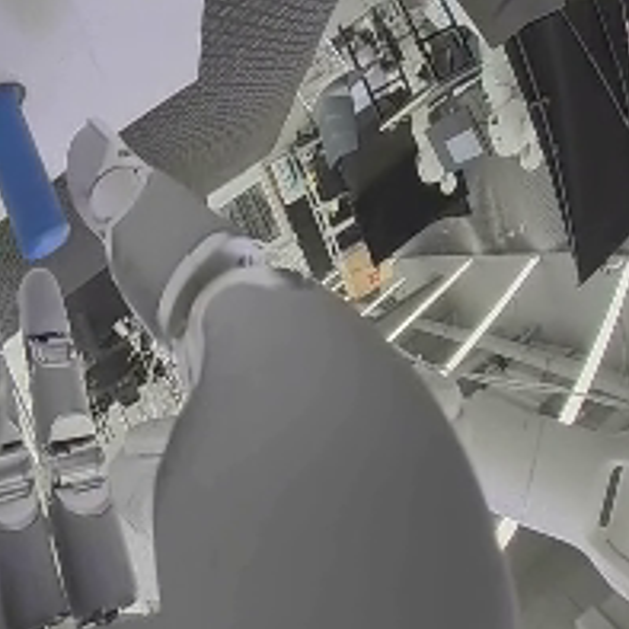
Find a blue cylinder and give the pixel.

11,174

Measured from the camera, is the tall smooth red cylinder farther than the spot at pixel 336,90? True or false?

Tall smooth red cylinder not visible

